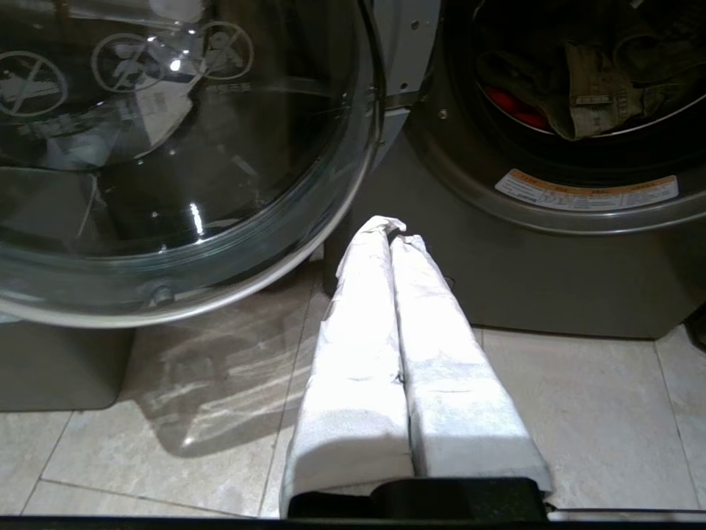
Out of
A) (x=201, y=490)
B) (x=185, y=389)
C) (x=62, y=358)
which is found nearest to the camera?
(x=62, y=358)

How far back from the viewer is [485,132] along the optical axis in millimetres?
639

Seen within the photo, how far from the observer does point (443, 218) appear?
2.312 feet

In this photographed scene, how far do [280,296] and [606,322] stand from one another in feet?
1.99

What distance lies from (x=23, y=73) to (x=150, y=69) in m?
0.09

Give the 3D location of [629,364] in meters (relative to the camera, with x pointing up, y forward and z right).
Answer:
(-0.187, 0.907, 0.516)

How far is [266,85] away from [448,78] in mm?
252

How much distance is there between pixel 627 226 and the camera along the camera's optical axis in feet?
2.25

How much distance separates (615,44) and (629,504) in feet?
2.26

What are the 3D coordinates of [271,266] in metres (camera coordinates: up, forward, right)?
(-0.001, 0.406, -0.069)

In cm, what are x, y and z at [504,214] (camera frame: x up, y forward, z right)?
(7.2, 69.2, 21.5)

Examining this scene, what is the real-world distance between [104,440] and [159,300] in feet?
1.63

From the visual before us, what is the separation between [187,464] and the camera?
743mm

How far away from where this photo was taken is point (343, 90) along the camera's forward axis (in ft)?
1.37

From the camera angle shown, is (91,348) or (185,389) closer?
(91,348)

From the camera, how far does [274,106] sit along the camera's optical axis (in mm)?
436

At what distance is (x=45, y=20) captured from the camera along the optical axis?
1.104ft

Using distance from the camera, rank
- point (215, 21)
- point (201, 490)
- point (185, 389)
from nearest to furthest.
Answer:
1. point (215, 21)
2. point (201, 490)
3. point (185, 389)

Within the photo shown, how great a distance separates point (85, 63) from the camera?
0.36 m

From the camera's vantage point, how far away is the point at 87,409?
77.3cm

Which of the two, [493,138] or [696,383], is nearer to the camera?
[493,138]

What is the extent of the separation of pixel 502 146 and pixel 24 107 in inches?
21.25

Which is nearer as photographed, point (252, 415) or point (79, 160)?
point (79, 160)
